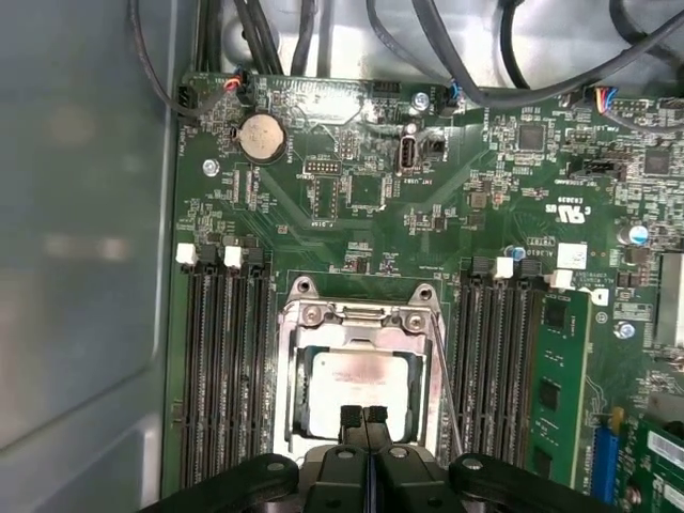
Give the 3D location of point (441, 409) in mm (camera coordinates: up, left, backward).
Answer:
(-68, -47, -195)

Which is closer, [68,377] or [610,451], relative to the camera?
[68,377]

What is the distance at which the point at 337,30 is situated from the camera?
20.7cm

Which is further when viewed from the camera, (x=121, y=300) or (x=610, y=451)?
(x=610, y=451)

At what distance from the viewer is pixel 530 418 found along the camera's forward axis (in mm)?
187

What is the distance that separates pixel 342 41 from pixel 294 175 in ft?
0.24

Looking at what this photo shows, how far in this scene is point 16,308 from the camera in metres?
0.11

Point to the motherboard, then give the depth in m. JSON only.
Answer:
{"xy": [363, 192], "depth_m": 0.195}

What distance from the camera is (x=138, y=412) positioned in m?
0.18

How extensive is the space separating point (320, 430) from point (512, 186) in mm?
141

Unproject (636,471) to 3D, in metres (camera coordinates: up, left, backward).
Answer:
(-0.086, -0.122, -0.172)

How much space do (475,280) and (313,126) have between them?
3.99 inches

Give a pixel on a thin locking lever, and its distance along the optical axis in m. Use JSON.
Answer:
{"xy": [446, 374], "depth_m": 0.193}

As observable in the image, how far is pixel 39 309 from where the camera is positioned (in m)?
0.12

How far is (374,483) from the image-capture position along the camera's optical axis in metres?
0.12

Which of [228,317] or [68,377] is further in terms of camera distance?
[228,317]

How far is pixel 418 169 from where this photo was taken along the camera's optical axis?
0.636 feet

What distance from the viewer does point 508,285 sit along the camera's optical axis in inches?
7.46

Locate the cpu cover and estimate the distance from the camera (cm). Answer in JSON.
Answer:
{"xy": [355, 314], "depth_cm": 19.0}
